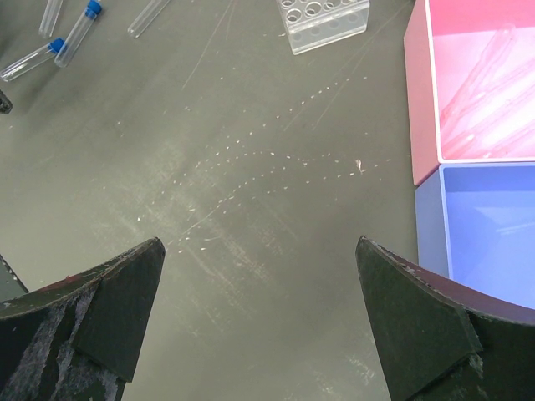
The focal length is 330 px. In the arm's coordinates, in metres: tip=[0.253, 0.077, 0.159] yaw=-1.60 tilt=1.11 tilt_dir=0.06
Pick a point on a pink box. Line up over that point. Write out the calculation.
Pink box: at (471, 48)
Spot straight below the gripper: (288, 263)
Offset right in the picture ≈ 0.170 m
Offset up in the picture ≈ 0.192 m
Picture right, in the arm's axes = (cos(yaw), sin(yaw)) = (cos(-1.60), sin(-1.60)) = (-0.029, -1.000)
Picture up, in the arm's axes = (-sin(yaw), cos(yaw)) = (1.000, -0.029)
Move = offset right × picture right + offset up × picture up = 0.170 × (-0.029, -1.000) + 0.192 × (1.000, -0.029) = (0.187, -0.176) m
Target = tip + move = (0.253, 0.077) + (0.187, -0.176) = (0.440, -0.099) m
Distance to move = √(0.187² + (-0.176)²) = 0.257 m
Lined up before the move (within 0.02 m)? 0.257 ≥ 0.02, so no
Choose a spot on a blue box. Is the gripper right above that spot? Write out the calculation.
Blue box: at (474, 208)
Spot straight below the gripper: (288, 263)
Offset right in the picture ≈ 0.156 m
Offset up in the picture ≈ 0.044 m
Picture right, in the arm's axes = (cos(yaw), sin(yaw)) = (cos(-1.60), sin(-1.60)) = (-0.029, -1.000)
Picture up, in the arm's axes = (-sin(yaw), cos(yaw)) = (1.000, -0.029)
Move = offset right × picture right + offset up × picture up = 0.156 × (-0.029, -1.000) + 0.044 × (1.000, -0.029) = (0.039, -0.157) m
Target = tip + move = (0.253, 0.077) + (0.039, -0.157) = (0.292, -0.080) m
Distance to move = √(0.039² + (-0.157)²) = 0.162 m
Lined up (within 0.02 m)? 0.162 ≥ 0.02, so no
